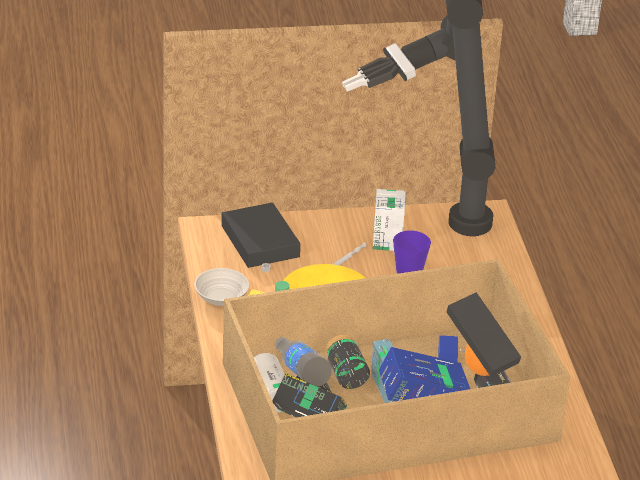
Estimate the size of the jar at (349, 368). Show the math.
True size ≈ 11.9 cm
Edges: (334, 337), (359, 386)
Apparent size = √((359 − 334)² + (386 − 337)²) = 55 px
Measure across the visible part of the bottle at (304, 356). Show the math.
True size ≈ 5.7 cm
Edges: (293, 371), (311, 348)
Apparent size = √((311 − 293)² + (371 − 348)²) = 29 px
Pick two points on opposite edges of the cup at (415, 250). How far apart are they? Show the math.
True size ≈ 7.5 cm
Edges: (394, 253), (428, 249)
Apparent size = √((428 − 394)² + (253 − 249)²) = 34 px
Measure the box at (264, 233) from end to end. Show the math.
True size ≈ 13.5 cm
Edges: (231, 240), (290, 228)
Apparent size = √((290 − 231)² + (240 − 228)²) = 60 px
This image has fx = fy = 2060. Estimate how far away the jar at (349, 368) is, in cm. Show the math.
Distance = focal length × true size / apparent size = 2060 × 11.9 / 55 = 445.7 cm
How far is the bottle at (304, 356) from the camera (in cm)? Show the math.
Distance = focal length × true size / apparent size = 2060 × 5.7 / 29 = 404.9 cm
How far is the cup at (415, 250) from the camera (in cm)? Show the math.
Distance = focal length × true size / apparent size = 2060 × 7.5 / 34 = 454.4 cm
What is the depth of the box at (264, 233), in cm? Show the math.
Distance = focal length × true size / apparent size = 2060 × 13.5 / 60 = 463.5 cm
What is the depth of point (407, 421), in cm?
398.7
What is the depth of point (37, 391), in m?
5.265
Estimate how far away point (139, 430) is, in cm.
516.0
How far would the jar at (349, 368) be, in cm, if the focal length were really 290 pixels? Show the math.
Distance = focal length × true size / apparent size = 290 × 11.9 / 55 = 62.7 cm
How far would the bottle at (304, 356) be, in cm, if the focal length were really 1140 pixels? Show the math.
Distance = focal length × true size / apparent size = 1140 × 5.7 / 29 = 224.1 cm
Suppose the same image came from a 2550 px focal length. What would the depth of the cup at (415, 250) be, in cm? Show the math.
Distance = focal length × true size / apparent size = 2550 × 7.5 / 34 = 562.5 cm
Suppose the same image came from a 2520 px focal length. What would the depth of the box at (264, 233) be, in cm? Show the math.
Distance = focal length × true size / apparent size = 2520 × 13.5 / 60 = 567.0 cm
